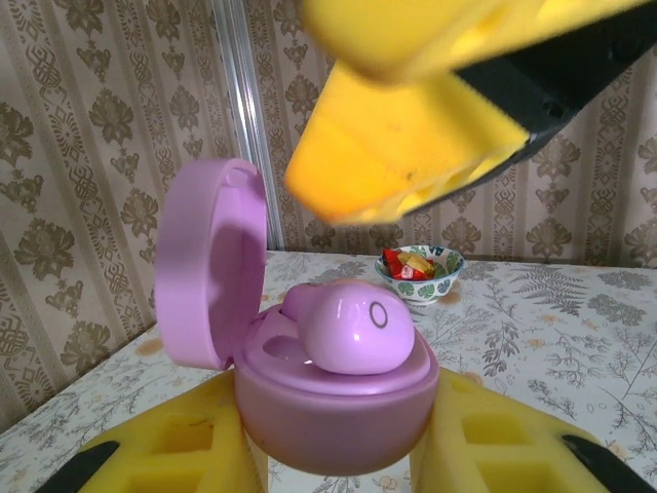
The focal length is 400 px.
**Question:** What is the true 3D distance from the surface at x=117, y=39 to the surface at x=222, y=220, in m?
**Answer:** Roughly 0.59 metres in a straight line.

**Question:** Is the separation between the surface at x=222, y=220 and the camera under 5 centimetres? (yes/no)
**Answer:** no

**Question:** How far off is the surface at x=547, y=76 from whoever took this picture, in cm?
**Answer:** Depth: 11 centimetres.

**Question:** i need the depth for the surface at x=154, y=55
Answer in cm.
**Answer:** Around 60 centimetres.

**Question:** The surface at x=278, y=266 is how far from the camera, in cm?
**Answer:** Roughly 74 centimetres.

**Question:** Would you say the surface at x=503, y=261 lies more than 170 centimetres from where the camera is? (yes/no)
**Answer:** no

